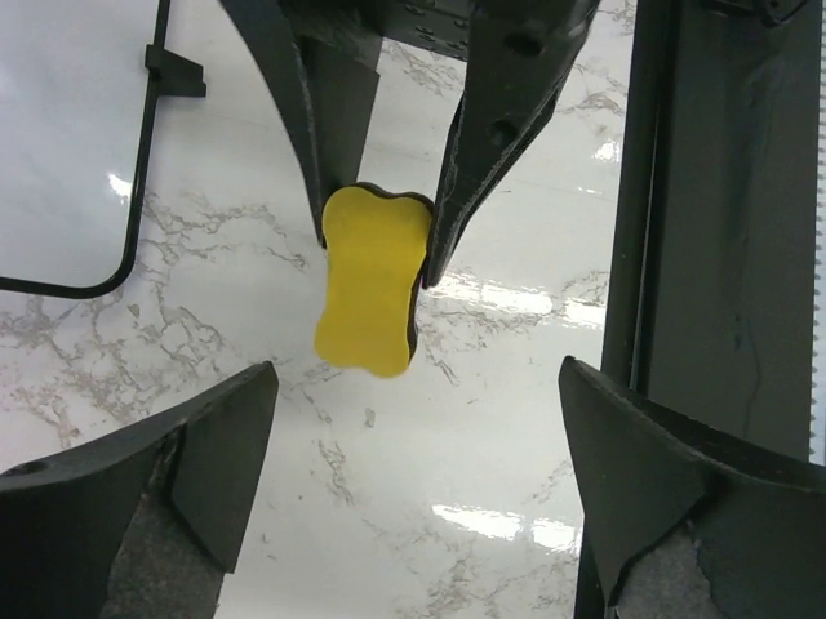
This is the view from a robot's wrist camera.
**how far ahead of the gripper tips is the yellow eraser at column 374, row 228 along its axis
A) 3.3 cm
B) 5.1 cm
C) 2.1 cm**
B

**am I lined up on the yellow eraser to within 4 cm
A) No
B) Yes**
B

